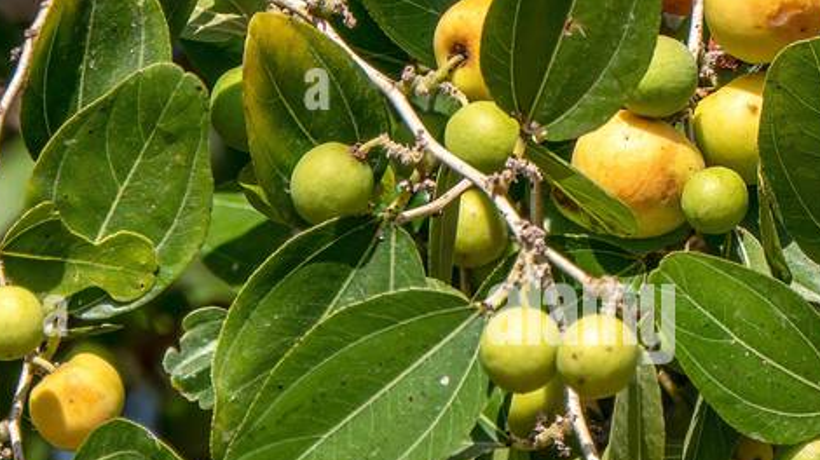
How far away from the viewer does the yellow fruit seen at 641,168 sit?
approximately 50.7cm

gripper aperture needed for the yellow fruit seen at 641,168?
approximately 1.9cm

